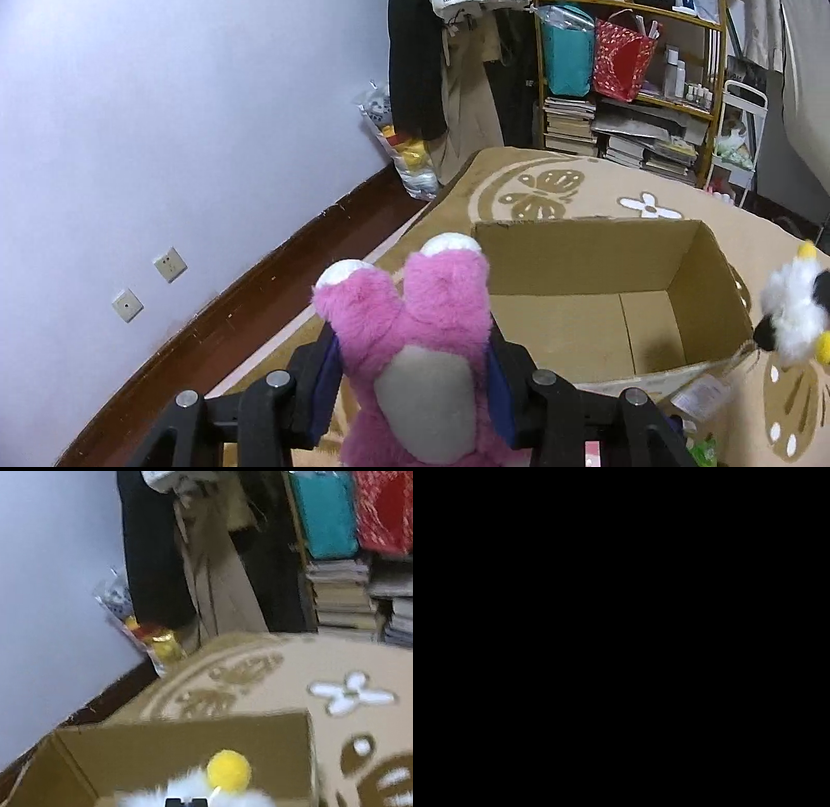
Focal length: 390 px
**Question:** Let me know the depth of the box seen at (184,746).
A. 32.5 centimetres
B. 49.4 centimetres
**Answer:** A.

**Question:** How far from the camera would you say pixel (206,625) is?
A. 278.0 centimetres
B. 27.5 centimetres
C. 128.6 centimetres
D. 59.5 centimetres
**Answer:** C.

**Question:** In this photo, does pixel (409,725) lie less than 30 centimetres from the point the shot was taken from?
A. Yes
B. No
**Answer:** B.

